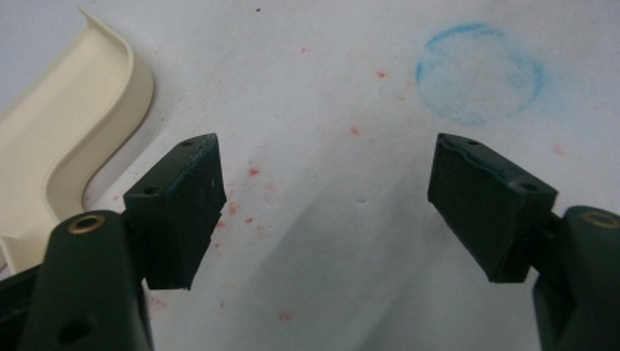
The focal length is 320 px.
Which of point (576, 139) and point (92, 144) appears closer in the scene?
point (576, 139)

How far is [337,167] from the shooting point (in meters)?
0.13

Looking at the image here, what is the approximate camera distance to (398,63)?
13.7 centimetres

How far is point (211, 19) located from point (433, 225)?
163mm

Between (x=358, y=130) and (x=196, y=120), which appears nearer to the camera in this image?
(x=358, y=130)

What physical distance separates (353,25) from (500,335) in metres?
0.14

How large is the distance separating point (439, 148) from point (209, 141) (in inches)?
2.78

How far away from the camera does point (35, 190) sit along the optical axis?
0.17 meters

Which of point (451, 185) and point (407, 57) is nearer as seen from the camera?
point (451, 185)

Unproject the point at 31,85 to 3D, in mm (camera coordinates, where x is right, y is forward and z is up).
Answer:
(-174, 197, 56)

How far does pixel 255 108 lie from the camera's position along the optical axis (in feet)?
0.49

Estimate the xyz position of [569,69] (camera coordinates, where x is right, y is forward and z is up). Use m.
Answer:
(0.096, 0.117, 0.039)

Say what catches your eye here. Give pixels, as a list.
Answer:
- cream dustpan (75, 139)

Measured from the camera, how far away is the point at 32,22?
234 millimetres

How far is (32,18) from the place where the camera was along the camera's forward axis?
236 mm

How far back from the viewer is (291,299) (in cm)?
11.2

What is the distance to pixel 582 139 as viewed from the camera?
0.11 m

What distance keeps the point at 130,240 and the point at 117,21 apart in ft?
0.65
